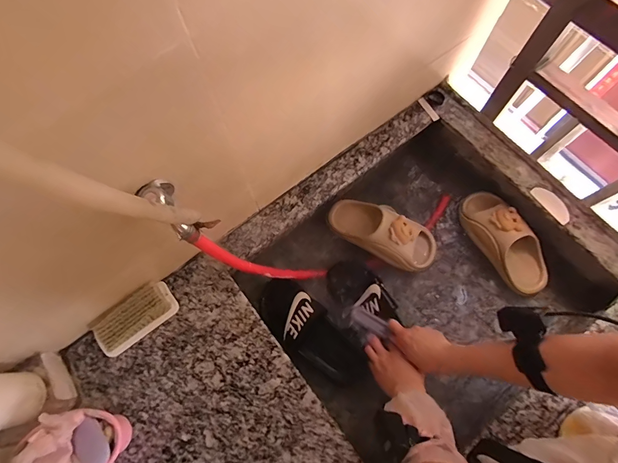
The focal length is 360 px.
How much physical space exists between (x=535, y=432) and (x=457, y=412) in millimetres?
176

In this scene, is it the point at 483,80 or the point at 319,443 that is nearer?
the point at 319,443

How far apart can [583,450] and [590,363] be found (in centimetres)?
10.2

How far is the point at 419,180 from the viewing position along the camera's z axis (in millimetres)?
826

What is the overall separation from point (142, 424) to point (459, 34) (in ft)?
2.890

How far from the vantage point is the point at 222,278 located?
65.0cm

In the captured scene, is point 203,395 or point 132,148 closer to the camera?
point 132,148

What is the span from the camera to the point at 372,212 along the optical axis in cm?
79.9

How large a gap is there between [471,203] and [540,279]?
21.6 cm

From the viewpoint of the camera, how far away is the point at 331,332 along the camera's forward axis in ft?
2.312

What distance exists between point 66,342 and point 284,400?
38.5cm

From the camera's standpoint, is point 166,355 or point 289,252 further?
point 289,252

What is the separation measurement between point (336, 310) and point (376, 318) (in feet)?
0.272

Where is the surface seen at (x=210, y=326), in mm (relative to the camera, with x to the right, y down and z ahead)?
(-173, 166, 621)

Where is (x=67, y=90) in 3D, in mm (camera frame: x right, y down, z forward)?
(-178, -104, 262)

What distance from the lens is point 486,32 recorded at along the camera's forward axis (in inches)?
25.45

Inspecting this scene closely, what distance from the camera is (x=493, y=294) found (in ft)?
2.579

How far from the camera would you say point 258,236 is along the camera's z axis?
0.673 meters

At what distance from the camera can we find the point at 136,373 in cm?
59.8

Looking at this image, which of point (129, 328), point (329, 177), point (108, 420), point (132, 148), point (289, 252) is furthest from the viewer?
point (289, 252)

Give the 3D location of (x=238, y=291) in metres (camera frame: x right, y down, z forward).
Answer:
(-0.127, 0.108, 0.642)

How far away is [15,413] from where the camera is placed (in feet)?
1.605

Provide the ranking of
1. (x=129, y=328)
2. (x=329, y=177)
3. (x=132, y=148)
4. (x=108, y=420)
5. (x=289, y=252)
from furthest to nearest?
1. (x=289, y=252)
2. (x=329, y=177)
3. (x=129, y=328)
4. (x=108, y=420)
5. (x=132, y=148)
